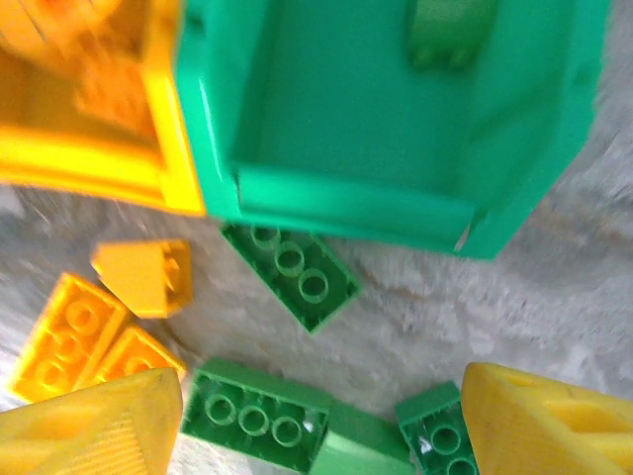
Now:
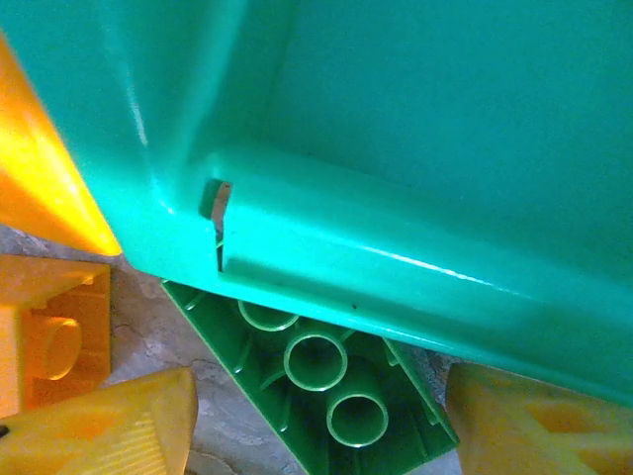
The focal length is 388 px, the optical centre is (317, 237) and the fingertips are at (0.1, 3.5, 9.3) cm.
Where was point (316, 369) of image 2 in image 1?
[290, 265]
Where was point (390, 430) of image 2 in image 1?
[331, 292]
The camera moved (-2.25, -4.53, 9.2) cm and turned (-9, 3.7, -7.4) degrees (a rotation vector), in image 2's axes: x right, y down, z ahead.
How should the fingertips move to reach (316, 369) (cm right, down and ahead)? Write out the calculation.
Same point in image 1: (290, 265)
Lens distortion: small
Without the rotation = (290, 265) rotated by (9, -3.7, 7.4) degrees = (265, 199)
Shift in y = 199 - 369 = -170 px
Pixels from centre = 199 - 237 = -38 px
Depth = (focal length × move down - pixels from centre × move ahead) / shift = (388 × (-4.53) - (-38) × 9.2) / (-170) = (-1757.64 - (-349.6)) / (-170) = -1408.04 / (-170) = 8.3 cm
Right of the camera = (x - centre x) × depth / focal length = (316 - 317) × 8.3 / 388 = 0.0 cm
Down from the camera = (y - centre y) × depth / focal length = (369 - 237) × 8.3 / 388 = 2.8 cm
From the fingertips = (right, down, depth) - fingertips = (0.0, 2.8, 8.3) - (0.1, 3.5, 9.3) = (-0.1, -0.7, -1.0) cm
Is that point where the fingertips would close? maybe
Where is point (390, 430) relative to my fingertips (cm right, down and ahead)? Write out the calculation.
Same point in image 1: (331, 292)
Lens distortion: small
Without the rotation = (331, 292) rotated by (9, -3.7, 7.4) degrees = (303, 231)
Shift in y = 231 - 430 = -199 px
Pixels from centre = 231 - 237 = -6 px
Depth = (focal length × move down - pixels from centre × move ahead) / shift = (388 × (-4.53) - (-6) × 9.2) / (-199) = (-1757.64 - (-55.2)) / (-199) = -1702.44 / (-199) = 8.6 cm
Right of the camera = (x - centre x) × depth / focal length = (390 - 317) × 8.6 / 388 = 1.6 cm
Down from the camera = (y - centre y) × depth / focal length = (430 - 237) × 8.6 / 388 = 4.3 cm
From the fingertips = (right, down, depth) - fingertips = (1.6, 4.3, 8.6) - (0.1, 3.5, 9.3) = (1.5, 0.8, -0.7) cm
Is that point where the fingertips would close? yes
